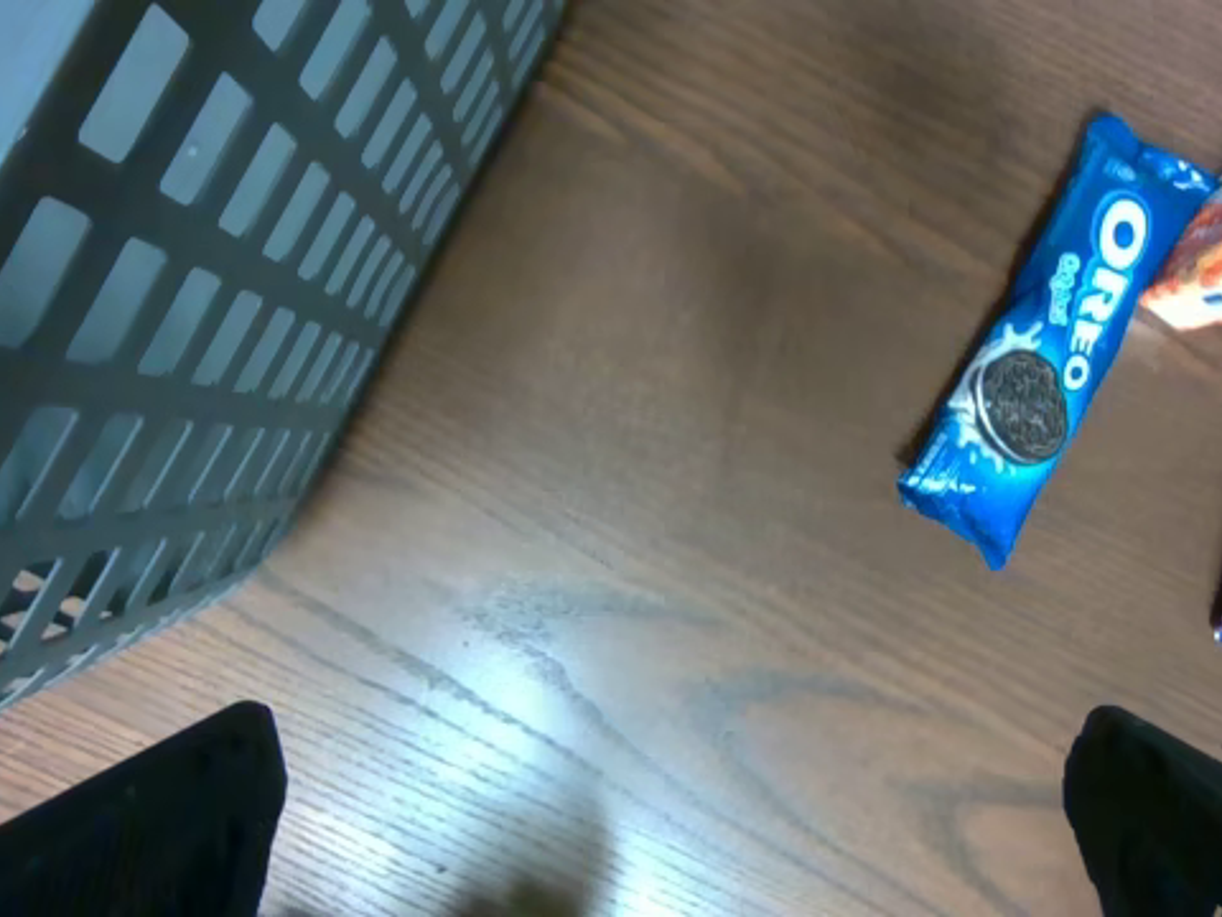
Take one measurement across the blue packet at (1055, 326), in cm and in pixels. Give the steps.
Physical span ≈ 19.0 cm
Endpoints: (947, 522), (1155, 149)
Span in pixels = √((1155 − 947)² + (522 − 149)²) = 427 px
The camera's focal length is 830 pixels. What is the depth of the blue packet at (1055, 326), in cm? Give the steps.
Depth = focal length × physical span ÷ span in pixels = 830 × 19.0 ÷ 427 = 36.9 cm
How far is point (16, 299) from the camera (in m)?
0.13
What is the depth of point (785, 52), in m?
0.38
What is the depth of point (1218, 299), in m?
0.34
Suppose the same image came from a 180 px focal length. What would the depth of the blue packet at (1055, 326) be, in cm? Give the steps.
Depth = focal length × physical span ÷ span in pixels = 180 × 19.0 ÷ 427 = 8.0 cm
